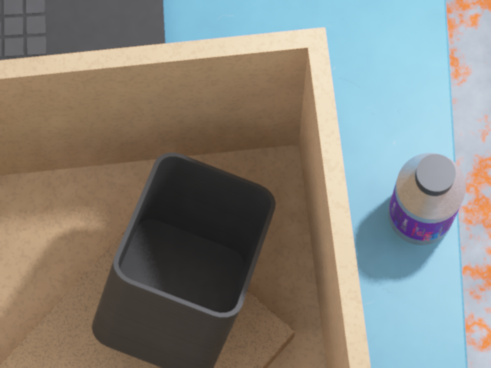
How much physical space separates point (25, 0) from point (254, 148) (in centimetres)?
23.6

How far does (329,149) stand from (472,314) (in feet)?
2.98

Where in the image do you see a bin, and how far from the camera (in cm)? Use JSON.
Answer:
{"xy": [186, 257], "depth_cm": 127.3}

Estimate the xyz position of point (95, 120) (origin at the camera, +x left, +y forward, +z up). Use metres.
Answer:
(0.115, 1.230, 0.049)

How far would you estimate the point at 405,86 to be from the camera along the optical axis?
1.36 meters

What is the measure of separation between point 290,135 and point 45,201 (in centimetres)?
21.0

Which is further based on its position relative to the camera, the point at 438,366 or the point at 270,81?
the point at 438,366

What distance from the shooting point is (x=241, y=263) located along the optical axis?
1.28 m

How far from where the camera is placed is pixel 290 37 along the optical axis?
3.725 ft

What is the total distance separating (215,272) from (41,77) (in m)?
0.23

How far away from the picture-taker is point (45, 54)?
4.445ft

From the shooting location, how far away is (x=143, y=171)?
4.376ft

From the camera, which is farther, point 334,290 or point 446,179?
point 446,179

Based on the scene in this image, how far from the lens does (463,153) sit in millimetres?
2035

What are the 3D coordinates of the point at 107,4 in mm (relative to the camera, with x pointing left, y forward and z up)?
(118, 1368, 153)

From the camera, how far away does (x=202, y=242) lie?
128.6cm

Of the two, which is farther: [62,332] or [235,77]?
[62,332]

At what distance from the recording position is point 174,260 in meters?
1.27
